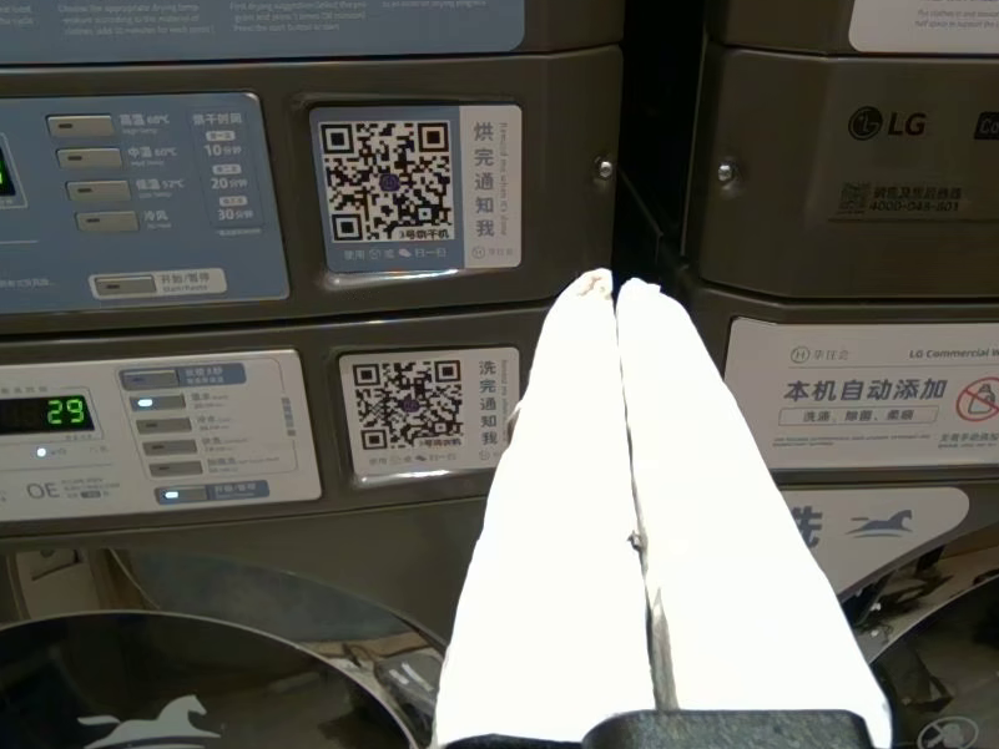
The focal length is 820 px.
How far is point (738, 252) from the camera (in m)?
0.45
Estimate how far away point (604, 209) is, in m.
0.45
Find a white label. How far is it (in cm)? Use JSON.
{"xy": [863, 395], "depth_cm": 49.3}
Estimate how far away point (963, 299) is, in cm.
46.4
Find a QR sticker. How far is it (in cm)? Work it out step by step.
Position in the image: (386, 155)
Edges: (325, 182), (455, 179)
Span in pixels = √((455 - 325)² + (182 - 179)²) = 130 px
True span ≈ 6.3 cm
Distance = focal length · true span / span in pixels = 820 · 6.3 / 130 = 39.7 cm
